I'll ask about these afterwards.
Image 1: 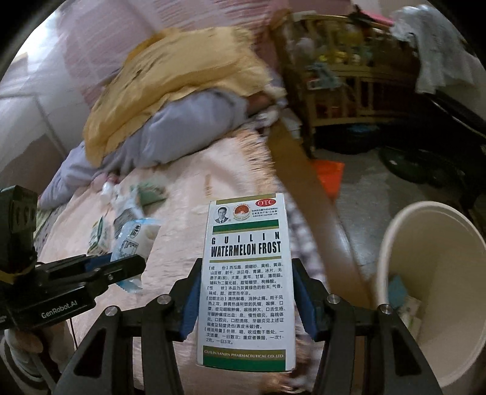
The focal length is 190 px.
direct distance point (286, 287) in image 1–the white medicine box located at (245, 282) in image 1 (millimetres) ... 20
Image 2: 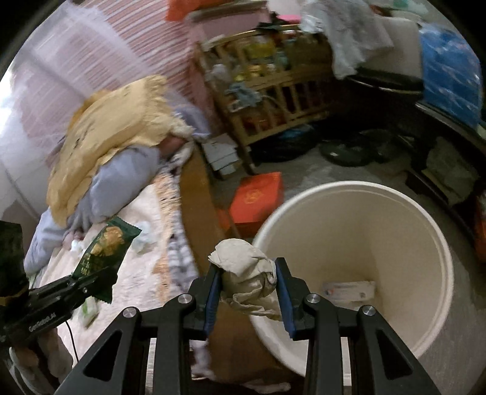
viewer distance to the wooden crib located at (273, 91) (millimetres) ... 857
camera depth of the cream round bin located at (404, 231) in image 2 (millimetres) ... 210
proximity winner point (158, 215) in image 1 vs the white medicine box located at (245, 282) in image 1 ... white medicine box located at (245, 282) in image 1
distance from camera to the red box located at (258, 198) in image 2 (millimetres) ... 831
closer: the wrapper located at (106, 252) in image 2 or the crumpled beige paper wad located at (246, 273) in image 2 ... crumpled beige paper wad
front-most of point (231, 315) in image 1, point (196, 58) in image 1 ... point (231, 315) in image 1
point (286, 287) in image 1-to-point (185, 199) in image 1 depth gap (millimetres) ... 261
